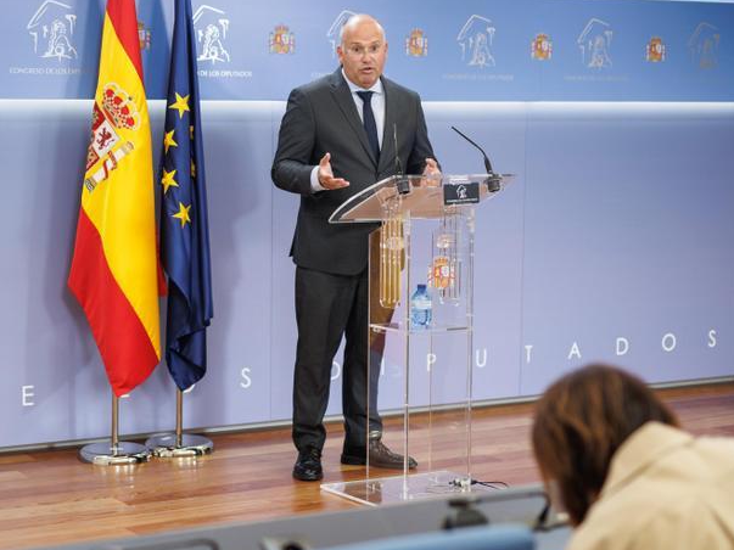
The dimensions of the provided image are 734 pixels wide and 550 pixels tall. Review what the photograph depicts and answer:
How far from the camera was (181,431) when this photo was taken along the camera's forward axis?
40.4 ft

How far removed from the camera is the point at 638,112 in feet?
48.8

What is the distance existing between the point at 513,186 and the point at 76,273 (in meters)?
3.15

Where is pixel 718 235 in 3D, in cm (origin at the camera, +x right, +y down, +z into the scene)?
(210, -24, 1555)

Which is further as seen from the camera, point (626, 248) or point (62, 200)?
point (626, 248)

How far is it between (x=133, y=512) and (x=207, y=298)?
2005 millimetres

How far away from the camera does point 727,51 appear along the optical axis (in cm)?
1518

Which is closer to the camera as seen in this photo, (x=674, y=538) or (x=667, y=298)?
(x=674, y=538)

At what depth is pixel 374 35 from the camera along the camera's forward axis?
10583mm

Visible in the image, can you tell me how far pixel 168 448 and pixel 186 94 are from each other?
1627mm

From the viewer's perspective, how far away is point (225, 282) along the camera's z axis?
41.6ft

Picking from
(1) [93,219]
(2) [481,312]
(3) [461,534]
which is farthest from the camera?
(2) [481,312]

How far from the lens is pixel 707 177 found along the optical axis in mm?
15401

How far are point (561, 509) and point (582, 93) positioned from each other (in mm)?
10037

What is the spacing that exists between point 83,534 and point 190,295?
2597 millimetres

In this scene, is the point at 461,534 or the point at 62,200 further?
the point at 62,200

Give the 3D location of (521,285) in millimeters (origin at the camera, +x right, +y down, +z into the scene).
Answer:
(849, 57, 14309)

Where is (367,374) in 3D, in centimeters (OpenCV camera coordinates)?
(0, 41, 1077)

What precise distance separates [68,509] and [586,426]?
20.6 feet

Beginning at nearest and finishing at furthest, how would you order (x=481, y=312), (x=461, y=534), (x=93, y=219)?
(x=461, y=534)
(x=93, y=219)
(x=481, y=312)

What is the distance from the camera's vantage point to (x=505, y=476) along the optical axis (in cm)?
1123

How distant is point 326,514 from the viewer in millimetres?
5217

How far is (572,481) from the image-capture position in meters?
4.23
